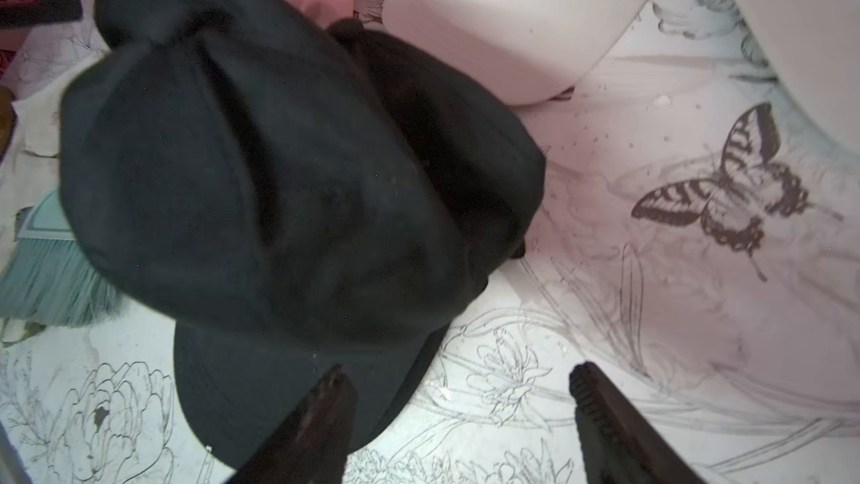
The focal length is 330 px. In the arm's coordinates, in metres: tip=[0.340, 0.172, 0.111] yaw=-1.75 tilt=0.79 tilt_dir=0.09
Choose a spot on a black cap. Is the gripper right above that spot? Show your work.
Black cap: pixel (301, 192)
Spot straight below the gripper: (509, 343)
Error right in the picture ≈ -0.048 m
Error up in the picture ≈ 0.052 m
Picture right, in the arm's axes = (cos(yaw), sin(yaw)) = (cos(-1.75), sin(-1.75)) = (-0.178, -0.984)
Picture up, in the arm's axes = (-sin(yaw), cos(yaw)) = (0.984, -0.178)
Move = error right × picture right + error up × picture up = -0.048 × (-0.178, -0.984) + 0.052 × (0.984, -0.178) = (0.060, 0.038) m
Goal = tip + move = (0.340, 0.172) + (0.060, 0.038) = (0.400, 0.210) m
Distance to move = √(0.060² + 0.038²) = 0.071 m
Lined up (within 0.02 m)? 0.071 ≥ 0.02, so no
